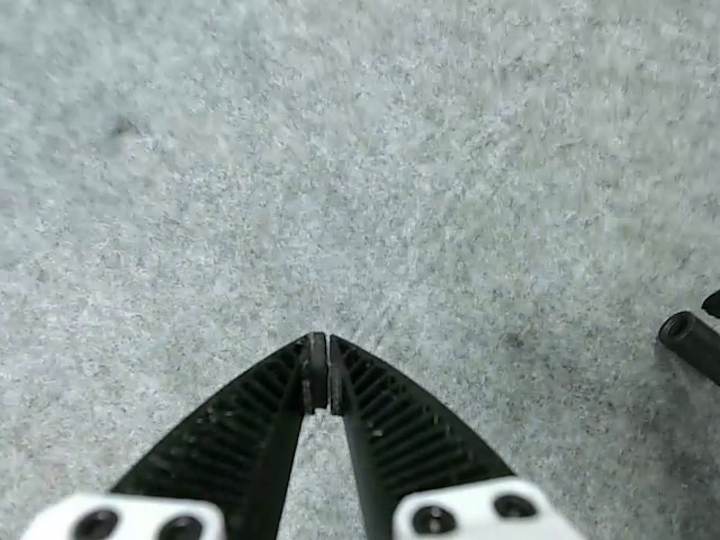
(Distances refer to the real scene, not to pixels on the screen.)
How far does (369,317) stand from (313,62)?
12.2 cm

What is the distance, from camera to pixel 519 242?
231 mm

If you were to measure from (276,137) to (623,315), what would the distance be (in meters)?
0.18

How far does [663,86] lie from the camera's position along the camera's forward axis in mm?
233

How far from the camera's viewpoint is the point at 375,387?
4.39 inches

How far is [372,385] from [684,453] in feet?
0.62

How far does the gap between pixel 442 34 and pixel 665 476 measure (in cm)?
22.1

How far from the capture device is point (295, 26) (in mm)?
242

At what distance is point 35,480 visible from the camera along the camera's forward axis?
23.7 centimetres

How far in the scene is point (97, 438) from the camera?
23.5cm

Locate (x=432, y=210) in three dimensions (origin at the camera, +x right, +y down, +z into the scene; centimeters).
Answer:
(4.0, -2.4, 23.3)

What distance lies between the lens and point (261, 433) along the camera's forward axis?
3.79 inches

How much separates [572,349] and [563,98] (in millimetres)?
114

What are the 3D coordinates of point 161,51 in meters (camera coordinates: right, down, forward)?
(-0.088, -0.102, 0.244)

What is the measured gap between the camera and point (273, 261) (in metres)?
0.23

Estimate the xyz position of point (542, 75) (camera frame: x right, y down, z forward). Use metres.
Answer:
(0.090, -0.086, 0.235)

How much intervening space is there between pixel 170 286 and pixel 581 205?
0.625 ft

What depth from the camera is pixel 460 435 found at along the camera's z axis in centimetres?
9.4
